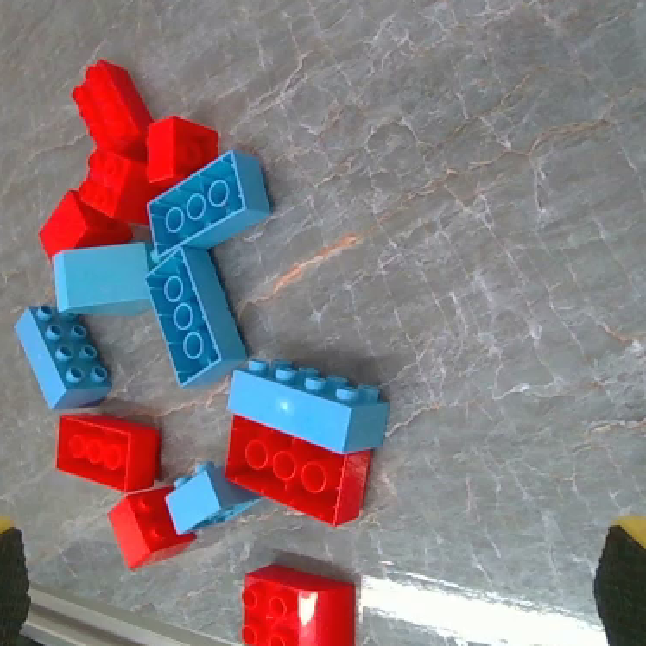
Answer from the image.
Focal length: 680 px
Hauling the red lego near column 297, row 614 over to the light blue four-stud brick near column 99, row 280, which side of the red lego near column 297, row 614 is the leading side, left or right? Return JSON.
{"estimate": "left"}
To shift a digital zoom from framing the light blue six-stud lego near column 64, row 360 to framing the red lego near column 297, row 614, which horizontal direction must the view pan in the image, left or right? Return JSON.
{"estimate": "right"}
